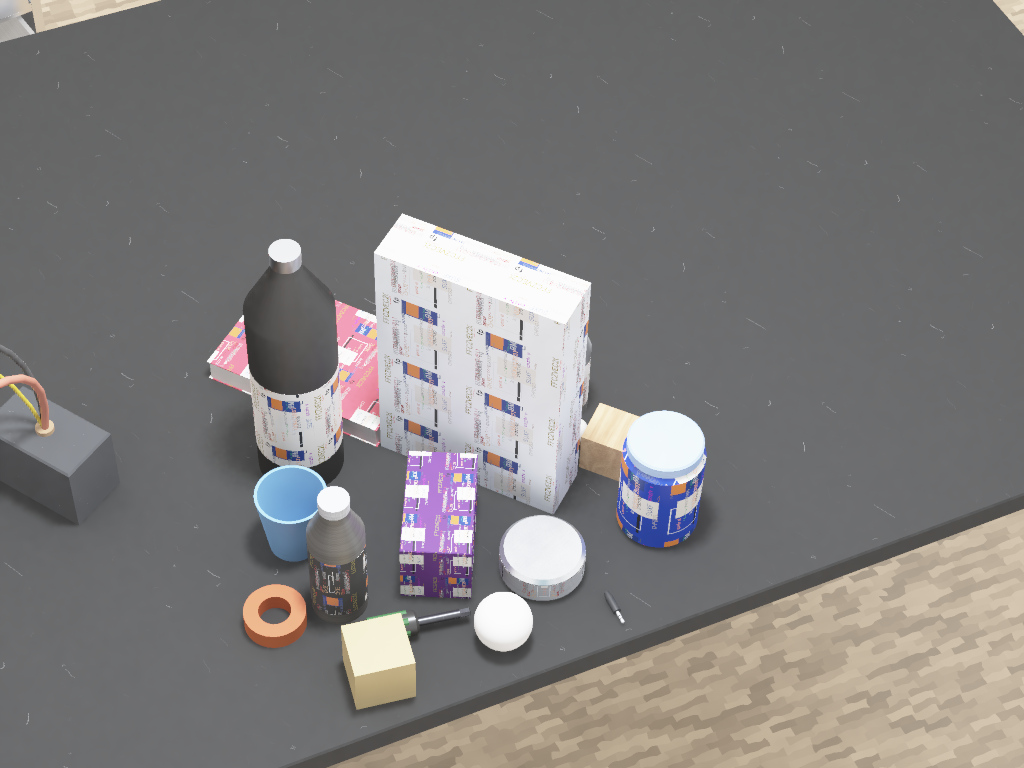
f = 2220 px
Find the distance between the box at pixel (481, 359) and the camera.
2.11 m.
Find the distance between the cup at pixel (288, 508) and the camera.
2.21 m.
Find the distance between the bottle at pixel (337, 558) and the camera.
2.07 m.
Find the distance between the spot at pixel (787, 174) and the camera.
2.57 m.
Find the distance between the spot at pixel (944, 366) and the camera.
2.38 m.
